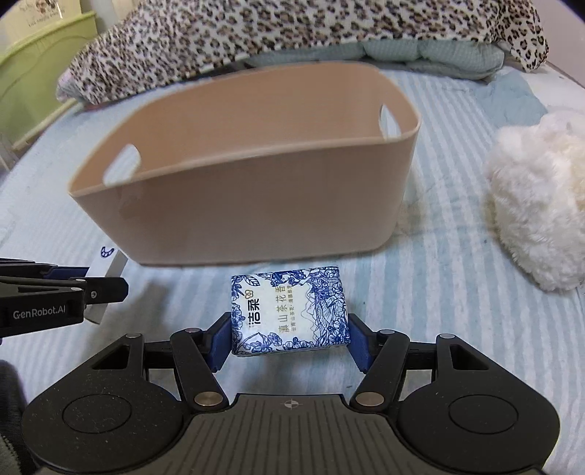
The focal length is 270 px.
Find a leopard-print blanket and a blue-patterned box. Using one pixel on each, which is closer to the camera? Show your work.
Leopard-print blanket: at (167, 42), depth ≈ 49.4 cm
Blue-patterned box: at (287, 310), depth ≈ 12.9 cm
Depths: 12.9 < 49.4
Answer: blue-patterned box
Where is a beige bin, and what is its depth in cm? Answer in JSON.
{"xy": [275, 162], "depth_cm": 14.5}
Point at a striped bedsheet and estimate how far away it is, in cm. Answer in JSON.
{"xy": [443, 274], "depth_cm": 20.9}
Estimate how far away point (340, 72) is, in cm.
25.6
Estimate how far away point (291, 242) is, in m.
0.211
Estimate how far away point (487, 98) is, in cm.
40.9
